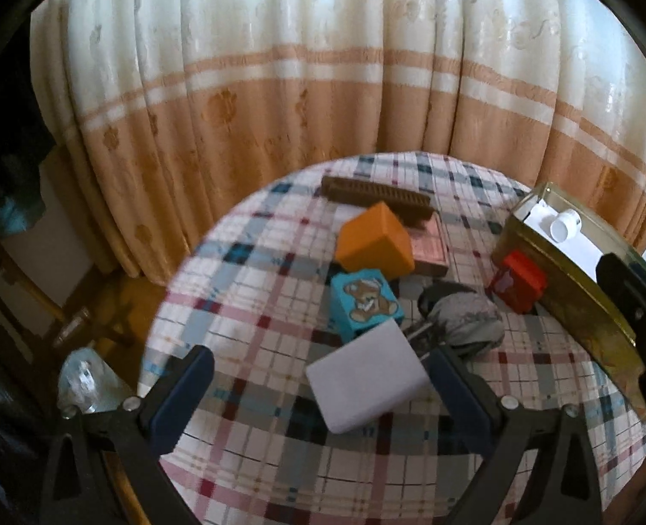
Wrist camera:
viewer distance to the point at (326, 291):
7.2 in
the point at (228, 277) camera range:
7.2 in
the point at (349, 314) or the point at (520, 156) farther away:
the point at (520, 156)
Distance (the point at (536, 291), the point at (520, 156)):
13.6 in
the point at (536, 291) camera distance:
5.7 in
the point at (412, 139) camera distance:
16.2 in
